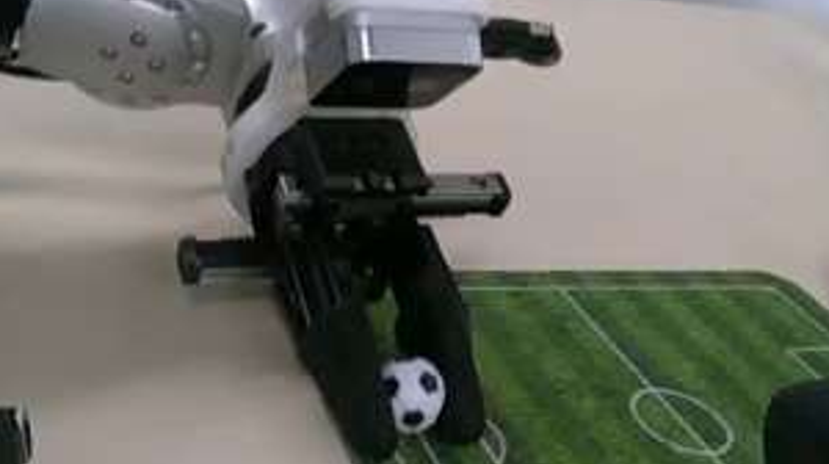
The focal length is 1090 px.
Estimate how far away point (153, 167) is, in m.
0.453
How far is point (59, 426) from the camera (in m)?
0.299
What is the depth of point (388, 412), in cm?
31.0
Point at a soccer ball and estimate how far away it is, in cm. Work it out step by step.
Position in the image: (413, 396)
Endpoints: (408, 360), (426, 429)
Size in the image = sqrt((426 - 408)^2 + (429 - 360)^2) = 71 px
Actual size ≈ 2.1 cm
Depth = focal length * actual size / size in the image = 1090 * 2.1 / 71 = 32.2 cm
